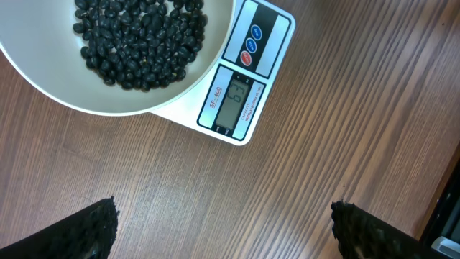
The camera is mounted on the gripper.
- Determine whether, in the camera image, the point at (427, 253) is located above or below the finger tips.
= below
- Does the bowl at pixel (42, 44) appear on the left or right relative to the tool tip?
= left
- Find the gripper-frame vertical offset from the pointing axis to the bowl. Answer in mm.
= up 53
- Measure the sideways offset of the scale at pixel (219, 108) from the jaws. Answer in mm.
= left 12
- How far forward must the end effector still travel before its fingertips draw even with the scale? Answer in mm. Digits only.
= 164
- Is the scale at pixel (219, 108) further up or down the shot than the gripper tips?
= up
